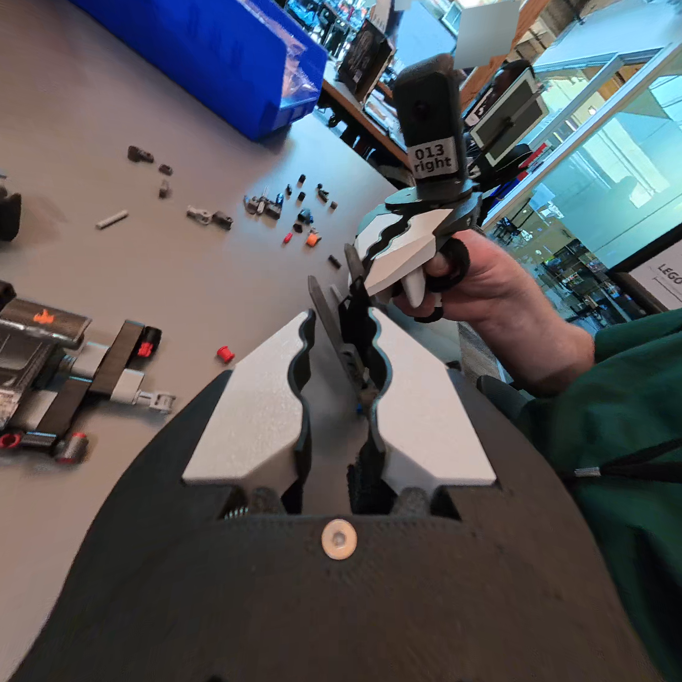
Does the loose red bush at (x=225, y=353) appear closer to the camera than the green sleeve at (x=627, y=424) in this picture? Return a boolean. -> true
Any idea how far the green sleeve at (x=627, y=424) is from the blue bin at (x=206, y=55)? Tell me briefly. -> approx 538 millimetres
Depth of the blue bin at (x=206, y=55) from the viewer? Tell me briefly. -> 302 millimetres from the camera.
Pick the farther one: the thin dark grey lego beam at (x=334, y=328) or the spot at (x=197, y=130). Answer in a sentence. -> The spot at (x=197, y=130) is the more distant one.
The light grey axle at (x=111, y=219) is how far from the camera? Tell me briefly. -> About 176 millimetres.
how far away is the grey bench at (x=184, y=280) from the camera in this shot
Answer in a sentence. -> It's 186 millimetres away.
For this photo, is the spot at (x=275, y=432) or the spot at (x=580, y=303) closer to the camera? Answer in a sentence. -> The closer one is the spot at (x=275, y=432).
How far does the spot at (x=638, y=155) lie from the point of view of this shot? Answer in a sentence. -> The depth is 3115 millimetres.
